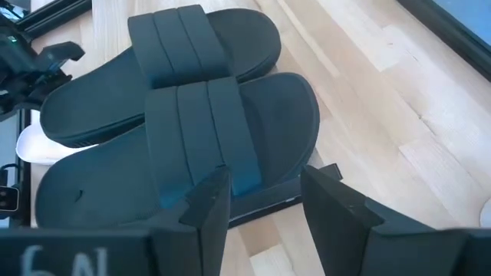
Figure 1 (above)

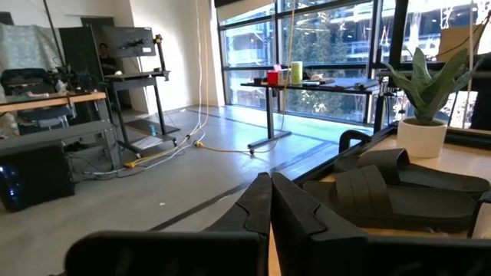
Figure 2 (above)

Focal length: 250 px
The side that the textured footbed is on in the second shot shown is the right.
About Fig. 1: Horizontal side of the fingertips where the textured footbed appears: left
